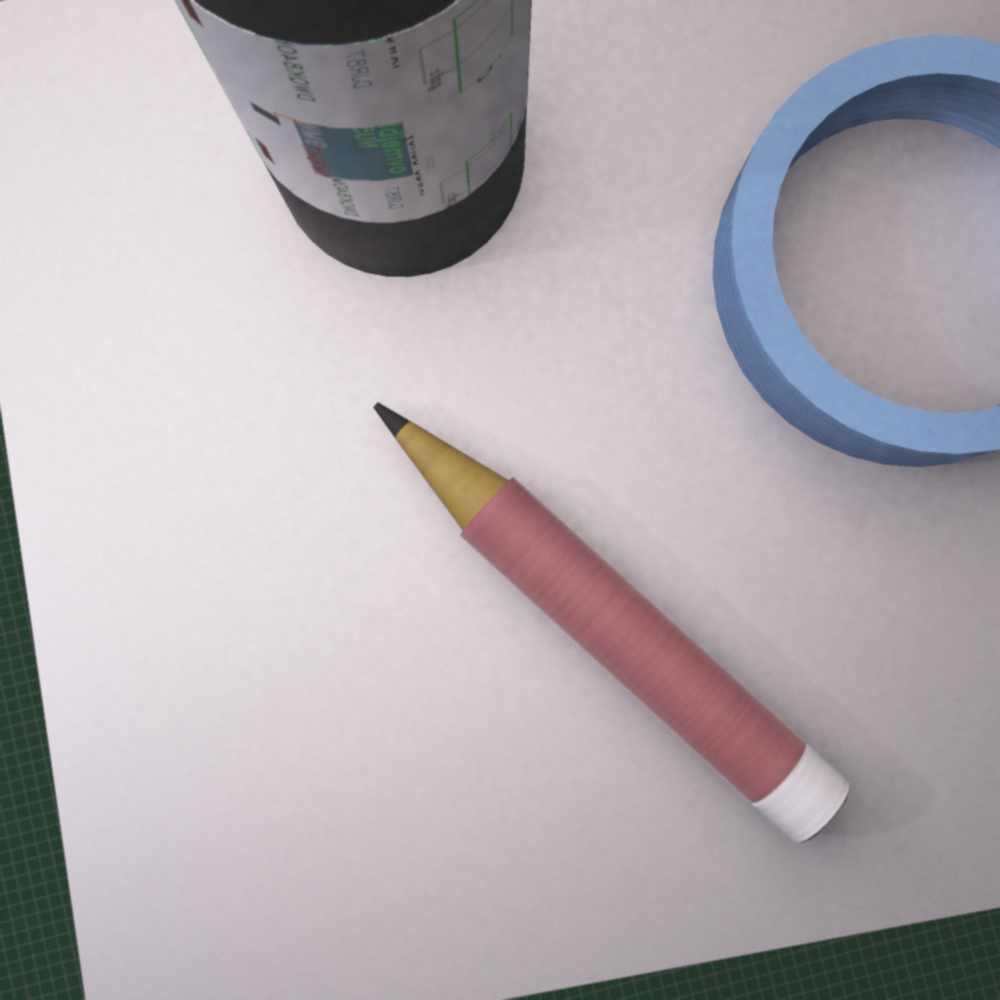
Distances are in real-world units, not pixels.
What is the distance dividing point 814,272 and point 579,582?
9.6 centimetres

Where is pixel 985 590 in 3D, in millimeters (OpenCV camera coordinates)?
(113, 21, 270)

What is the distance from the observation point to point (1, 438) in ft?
5.10

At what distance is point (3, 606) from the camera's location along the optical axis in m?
1.53

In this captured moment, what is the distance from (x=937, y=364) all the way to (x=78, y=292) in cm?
20.5

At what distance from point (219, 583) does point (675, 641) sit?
10.6cm

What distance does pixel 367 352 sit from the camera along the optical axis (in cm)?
27.6

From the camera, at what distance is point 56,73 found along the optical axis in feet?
0.93

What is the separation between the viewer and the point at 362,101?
181 mm

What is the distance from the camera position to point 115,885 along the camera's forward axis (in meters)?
0.27

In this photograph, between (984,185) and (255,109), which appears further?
(984,185)

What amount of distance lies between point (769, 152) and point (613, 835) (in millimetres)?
157

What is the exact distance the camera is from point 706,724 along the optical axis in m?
0.25

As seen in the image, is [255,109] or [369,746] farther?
[369,746]

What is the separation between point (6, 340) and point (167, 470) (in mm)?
50

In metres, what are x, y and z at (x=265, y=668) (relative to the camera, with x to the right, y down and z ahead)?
(-0.054, 0.039, 0.269)

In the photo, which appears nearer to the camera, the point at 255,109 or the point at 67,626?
the point at 255,109

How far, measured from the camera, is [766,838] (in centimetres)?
26.5

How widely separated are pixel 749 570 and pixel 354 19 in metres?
0.16

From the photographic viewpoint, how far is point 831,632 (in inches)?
10.59

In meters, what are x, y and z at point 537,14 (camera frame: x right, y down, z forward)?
(0.009, -0.119, 0.283)
